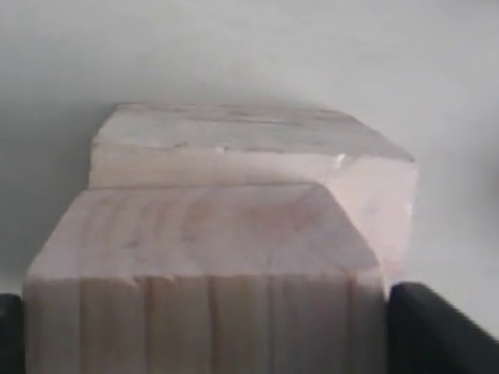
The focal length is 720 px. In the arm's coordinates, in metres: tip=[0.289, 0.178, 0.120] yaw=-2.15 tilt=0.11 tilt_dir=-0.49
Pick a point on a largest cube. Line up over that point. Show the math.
Largest cube: pixel (247, 148)
Going straight down, the gripper lands at: (202, 345)
Offset right in the picture: about 0.012 m
Offset up in the picture: about 0.018 m
Picture right, in the arm's axes = (cos(yaw), sin(yaw)) = (cos(-2.15), sin(-2.15)) = (-0.547, -0.837)
Picture up, in the arm's axes = (-sin(yaw), cos(yaw)) = (0.837, -0.547)
Move = offset right * picture right + offset up * picture up = 0.012 * (-0.547, -0.837) + 0.018 * (0.837, -0.547) = (0.009, -0.020) m
Target = tip + move = (0.289, 0.178) + (0.009, -0.020) = (0.298, 0.158) m
Distance to move = sqrt(0.009^2 + (-0.020)^2) = 0.022 m
Lined up before the move (within 0.02 m)? 0.022 >= 0.02, so no
